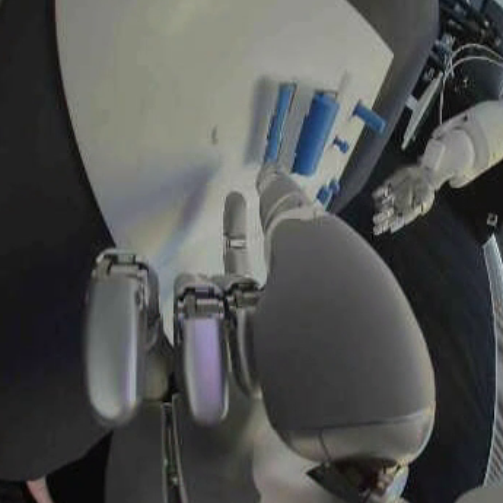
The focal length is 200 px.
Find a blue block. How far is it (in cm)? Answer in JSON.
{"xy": [318, 130], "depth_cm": 15.0}
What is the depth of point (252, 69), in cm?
10.2
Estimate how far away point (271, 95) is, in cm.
12.6
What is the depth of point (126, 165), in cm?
7.9
